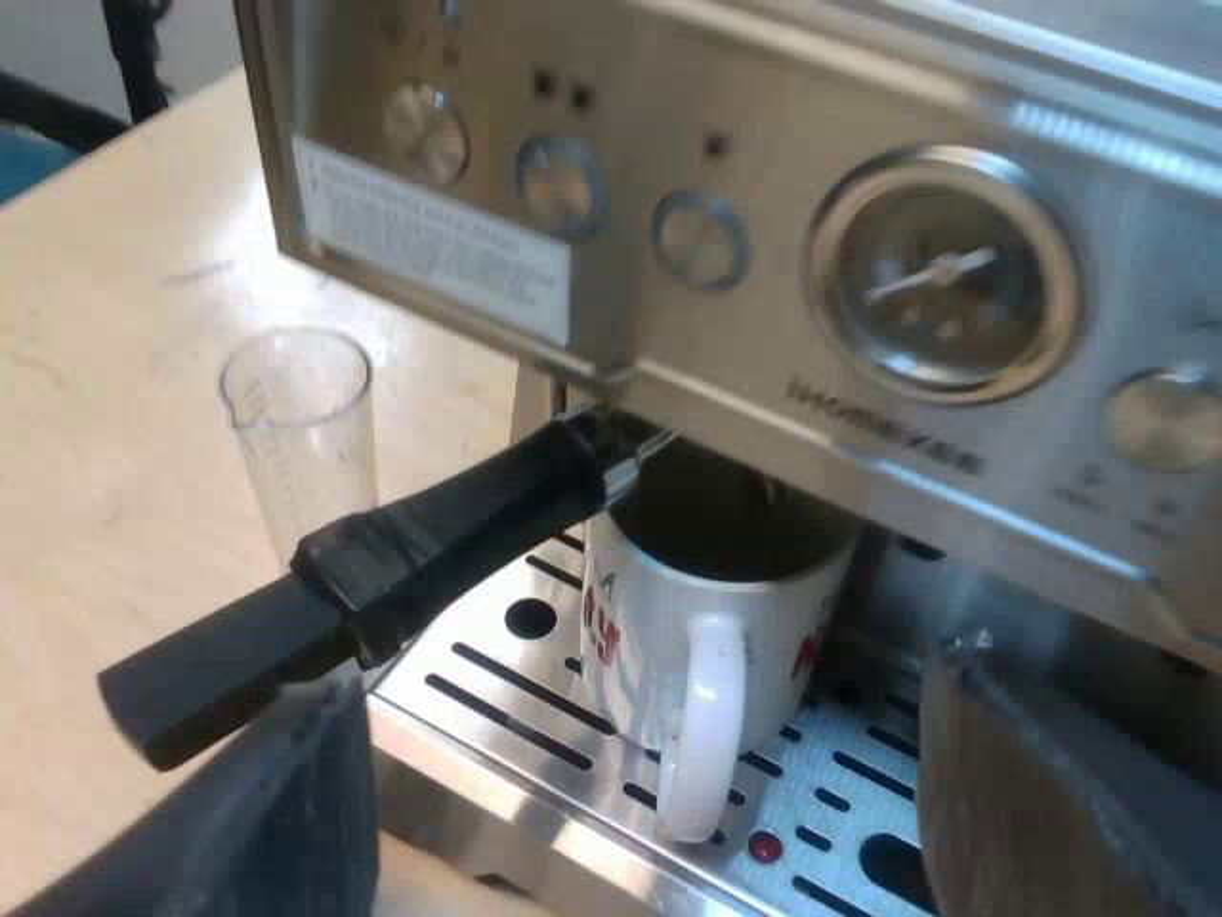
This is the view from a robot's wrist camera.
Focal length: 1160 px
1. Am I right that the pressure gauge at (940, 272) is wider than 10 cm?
No
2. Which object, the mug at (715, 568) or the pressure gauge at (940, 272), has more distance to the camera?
The mug is the more distant one.
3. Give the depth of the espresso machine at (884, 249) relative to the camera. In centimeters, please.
19.6 cm from the camera.
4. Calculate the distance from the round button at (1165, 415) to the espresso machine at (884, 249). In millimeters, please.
52 mm or so.
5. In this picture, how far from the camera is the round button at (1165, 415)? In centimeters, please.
Looks like 18.7 cm.
